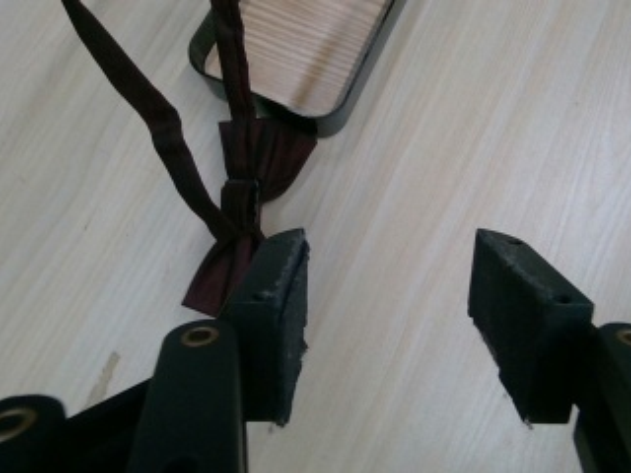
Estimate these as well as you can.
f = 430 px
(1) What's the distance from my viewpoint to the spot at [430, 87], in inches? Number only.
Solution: 10.5
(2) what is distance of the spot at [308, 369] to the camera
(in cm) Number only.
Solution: 24.4
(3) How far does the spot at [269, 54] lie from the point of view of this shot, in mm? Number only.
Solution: 270
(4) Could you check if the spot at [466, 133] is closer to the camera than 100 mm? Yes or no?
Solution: no
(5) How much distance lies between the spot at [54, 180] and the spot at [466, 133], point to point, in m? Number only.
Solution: 0.257
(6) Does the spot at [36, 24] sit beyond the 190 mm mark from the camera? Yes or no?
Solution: yes
